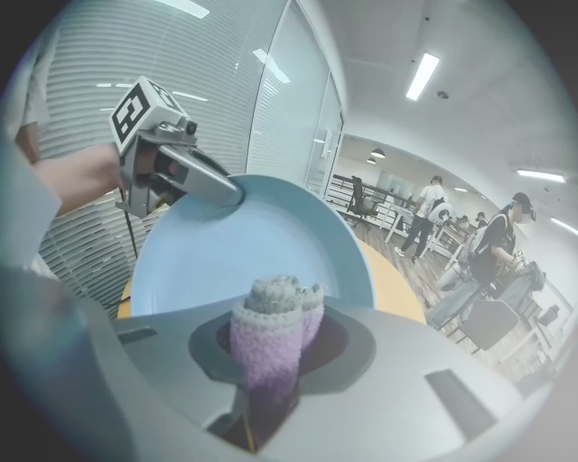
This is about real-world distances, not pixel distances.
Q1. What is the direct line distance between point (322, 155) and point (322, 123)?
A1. 1.8 feet

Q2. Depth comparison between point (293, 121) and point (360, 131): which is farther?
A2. Point (360, 131)

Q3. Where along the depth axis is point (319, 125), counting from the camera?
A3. 4.8 feet

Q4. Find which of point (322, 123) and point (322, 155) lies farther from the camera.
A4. Point (322, 155)

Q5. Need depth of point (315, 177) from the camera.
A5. 7.0 feet

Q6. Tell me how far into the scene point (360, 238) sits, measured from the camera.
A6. 8.2 feet

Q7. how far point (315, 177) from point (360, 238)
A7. 4.8 feet

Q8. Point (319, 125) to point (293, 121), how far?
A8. 2.4 feet

